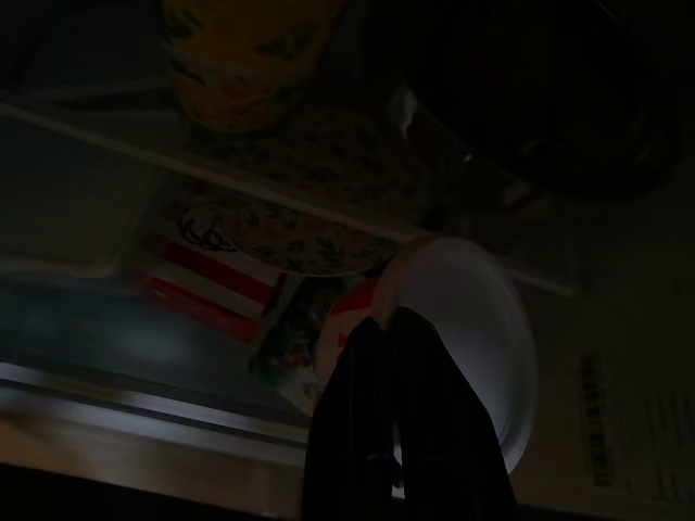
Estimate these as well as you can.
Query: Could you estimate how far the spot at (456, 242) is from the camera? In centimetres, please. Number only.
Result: 13.9
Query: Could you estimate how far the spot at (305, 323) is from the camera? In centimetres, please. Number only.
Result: 34.0
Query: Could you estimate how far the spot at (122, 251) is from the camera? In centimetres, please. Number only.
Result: 26.8
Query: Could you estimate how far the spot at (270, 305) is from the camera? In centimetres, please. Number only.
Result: 33.7
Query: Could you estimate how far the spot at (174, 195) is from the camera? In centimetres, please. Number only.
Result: 32.8
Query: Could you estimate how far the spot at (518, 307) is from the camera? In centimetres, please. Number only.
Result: 15.9
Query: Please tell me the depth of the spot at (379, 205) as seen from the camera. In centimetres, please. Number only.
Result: 33.6
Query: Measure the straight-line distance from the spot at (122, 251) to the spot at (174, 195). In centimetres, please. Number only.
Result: 7.3
